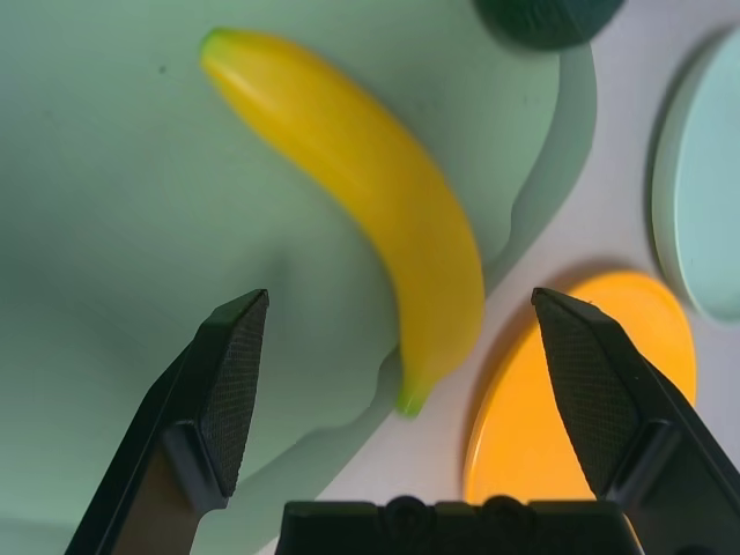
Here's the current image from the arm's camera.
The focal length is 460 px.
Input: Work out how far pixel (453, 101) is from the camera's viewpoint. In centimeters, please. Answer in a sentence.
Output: Pixel (453, 101) sits 19.1 cm from the camera.
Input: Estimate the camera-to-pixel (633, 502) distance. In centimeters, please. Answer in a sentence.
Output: The range from the camera to pixel (633, 502) is 8.3 cm.
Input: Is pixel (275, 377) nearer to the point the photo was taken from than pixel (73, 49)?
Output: no
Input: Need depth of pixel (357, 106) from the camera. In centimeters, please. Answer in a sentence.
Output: The distance between the lens and pixel (357, 106) is 15.3 cm.
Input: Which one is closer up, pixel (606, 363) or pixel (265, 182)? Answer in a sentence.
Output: Comparing pixel (606, 363) and pixel (265, 182), the smaller distance from the camera belongs to pixel (606, 363).
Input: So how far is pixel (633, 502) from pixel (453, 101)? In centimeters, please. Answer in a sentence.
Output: The straight-line distance between pixel (633, 502) and pixel (453, 101) is 15.9 cm.
